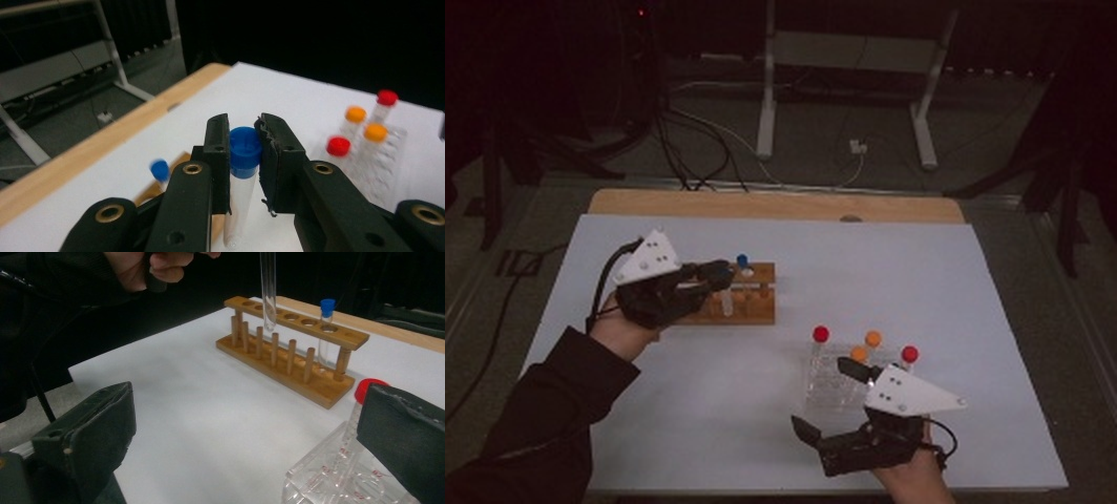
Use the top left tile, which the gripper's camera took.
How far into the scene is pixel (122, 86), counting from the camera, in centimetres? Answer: About 177.7 centimetres.
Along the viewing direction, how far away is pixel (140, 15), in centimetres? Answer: 217.3 centimetres.
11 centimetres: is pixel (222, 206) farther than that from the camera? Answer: No
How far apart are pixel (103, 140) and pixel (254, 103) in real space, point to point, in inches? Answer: I'd say 12.7 inches.
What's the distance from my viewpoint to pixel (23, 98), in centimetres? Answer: Depth: 166.5 centimetres.
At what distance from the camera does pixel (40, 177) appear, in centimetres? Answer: Estimated at 38.6 centimetres.
